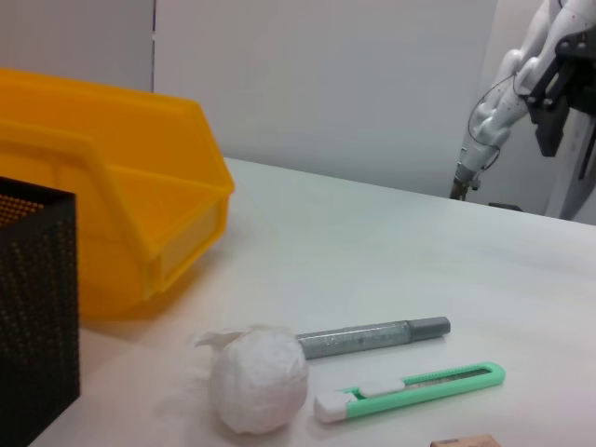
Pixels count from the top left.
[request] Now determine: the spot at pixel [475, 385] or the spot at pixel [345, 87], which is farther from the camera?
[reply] The spot at pixel [345, 87].
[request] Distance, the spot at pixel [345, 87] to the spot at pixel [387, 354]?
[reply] 42.5cm.
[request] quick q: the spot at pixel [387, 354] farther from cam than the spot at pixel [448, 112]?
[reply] No.
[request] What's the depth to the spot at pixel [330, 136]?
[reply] 72.4cm.
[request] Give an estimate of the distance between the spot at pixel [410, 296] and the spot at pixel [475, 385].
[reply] 11.2cm.
